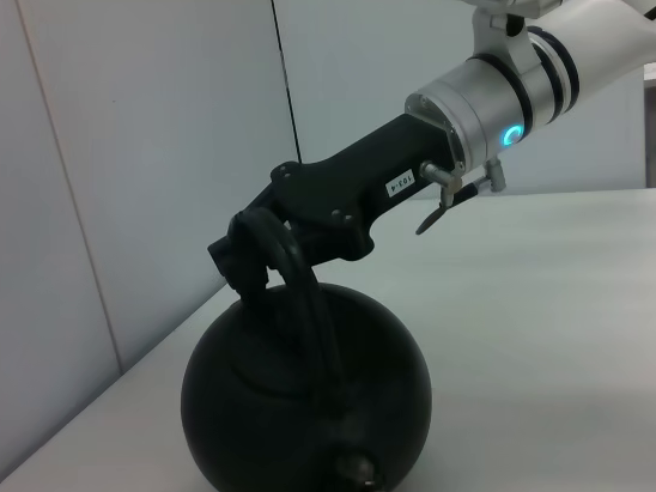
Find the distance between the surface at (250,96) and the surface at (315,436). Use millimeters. 549 millimeters
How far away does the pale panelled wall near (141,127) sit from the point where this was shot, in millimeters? 639 millimeters
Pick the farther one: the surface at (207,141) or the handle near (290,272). the surface at (207,141)
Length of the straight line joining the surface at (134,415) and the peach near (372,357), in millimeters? not found
